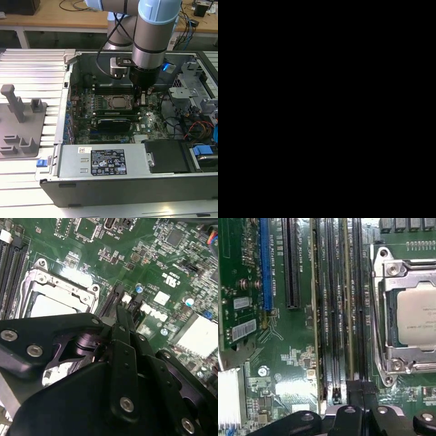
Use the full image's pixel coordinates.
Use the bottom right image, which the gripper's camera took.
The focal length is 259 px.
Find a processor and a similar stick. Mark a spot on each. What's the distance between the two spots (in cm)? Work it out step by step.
Processor: at (427, 317), depth ≈ 18.4 cm
Similar stick: at (314, 297), depth ≈ 17.1 cm
Offset in the image plane ≈ 8.0 cm
Depth offset = 18.4 − 17.1 = 1.3 cm
Distance = √(offset in the image plane² + depth offset²) = √(8.0² + 1.3²) = 8.1 cm
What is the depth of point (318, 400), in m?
0.176
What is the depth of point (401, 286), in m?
0.185
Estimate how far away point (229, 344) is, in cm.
12.5
